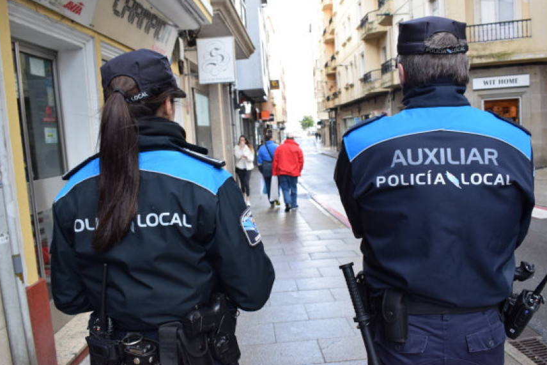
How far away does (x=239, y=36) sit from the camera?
474 inches

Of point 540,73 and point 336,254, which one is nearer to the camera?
point 336,254

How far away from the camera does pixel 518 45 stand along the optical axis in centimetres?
1681

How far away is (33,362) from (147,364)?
6.64 ft

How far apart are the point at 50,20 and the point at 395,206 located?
3715 millimetres

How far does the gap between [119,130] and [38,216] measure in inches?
118

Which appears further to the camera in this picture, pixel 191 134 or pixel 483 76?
pixel 483 76

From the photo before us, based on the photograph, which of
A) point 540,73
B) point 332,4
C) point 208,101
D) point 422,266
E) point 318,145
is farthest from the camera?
point 318,145

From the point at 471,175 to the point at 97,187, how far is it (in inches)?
55.5

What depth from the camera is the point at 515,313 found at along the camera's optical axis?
191 cm

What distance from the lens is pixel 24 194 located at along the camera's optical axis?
11.0ft

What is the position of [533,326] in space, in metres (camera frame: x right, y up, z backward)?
(2.42, -1.34, -4.35)

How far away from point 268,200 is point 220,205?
39.1 feet

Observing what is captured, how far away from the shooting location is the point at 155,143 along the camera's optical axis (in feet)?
5.79

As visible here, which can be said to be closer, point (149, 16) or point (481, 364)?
point (481, 364)

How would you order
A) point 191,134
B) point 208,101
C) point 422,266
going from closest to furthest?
1. point 422,266
2. point 191,134
3. point 208,101

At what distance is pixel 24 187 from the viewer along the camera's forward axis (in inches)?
133

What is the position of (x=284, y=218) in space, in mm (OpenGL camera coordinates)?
(232, -800, -10329)

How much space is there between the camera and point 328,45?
47.8 meters

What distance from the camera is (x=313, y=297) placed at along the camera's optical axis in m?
5.13

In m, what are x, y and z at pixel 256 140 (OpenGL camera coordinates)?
(-1.35, 3.35, -37.47)

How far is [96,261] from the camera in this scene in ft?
5.82

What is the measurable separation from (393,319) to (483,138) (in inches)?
30.3
